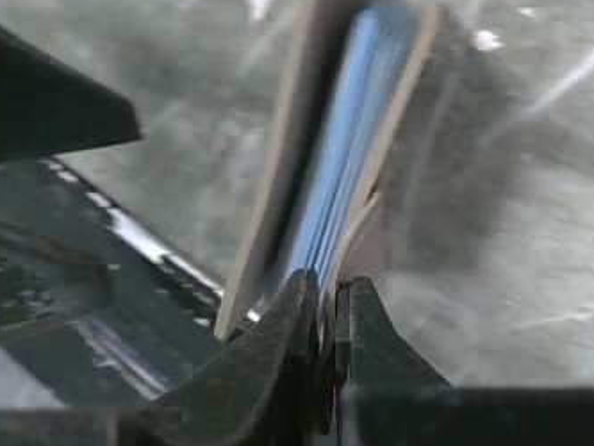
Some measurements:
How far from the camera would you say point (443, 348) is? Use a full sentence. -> Seen from the camera, point (443, 348) lies at a depth of 244 millimeters.
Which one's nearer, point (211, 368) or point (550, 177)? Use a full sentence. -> Point (211, 368) and point (550, 177) differ in depth, and the closer of them is point (211, 368).
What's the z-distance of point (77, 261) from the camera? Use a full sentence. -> From the viewpoint of this photo, point (77, 261) is 164 millimeters away.
